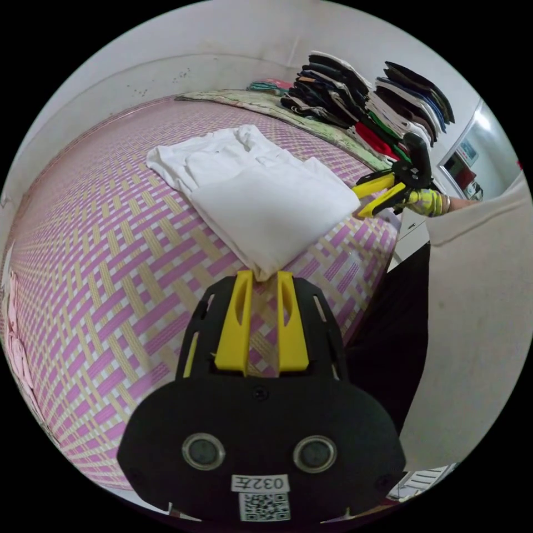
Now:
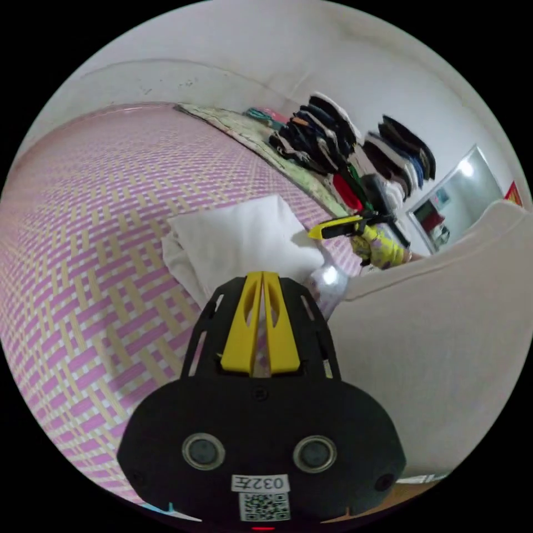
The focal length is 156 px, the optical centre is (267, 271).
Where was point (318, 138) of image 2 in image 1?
[330, 91]
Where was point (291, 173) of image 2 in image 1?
[312, 127]
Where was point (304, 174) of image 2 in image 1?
[325, 127]
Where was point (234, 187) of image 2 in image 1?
hidden
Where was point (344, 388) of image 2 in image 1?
on the gripper
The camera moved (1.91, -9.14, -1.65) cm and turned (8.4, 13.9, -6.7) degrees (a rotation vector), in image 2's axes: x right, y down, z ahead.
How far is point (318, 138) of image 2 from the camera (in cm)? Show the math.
In image 1: (330, 91)
Lens distortion: too large to triangulate
Depth: about 69.3 cm
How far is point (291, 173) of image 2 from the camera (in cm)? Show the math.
In image 1: (312, 127)
Lens distortion: too large to triangulate
Depth: about 74.6 cm
